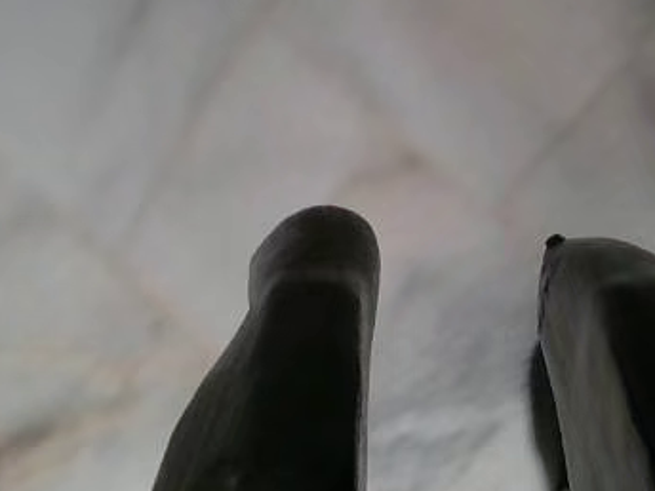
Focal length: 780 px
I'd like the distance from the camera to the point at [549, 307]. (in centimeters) 9.8 cm.
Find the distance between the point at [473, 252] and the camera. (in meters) 0.632 m.
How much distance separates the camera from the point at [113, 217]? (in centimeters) 71.8 cm.
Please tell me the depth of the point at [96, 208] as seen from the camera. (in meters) 0.724 m.
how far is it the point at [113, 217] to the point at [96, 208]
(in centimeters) 2.0 cm.
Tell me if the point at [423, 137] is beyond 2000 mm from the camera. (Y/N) N.
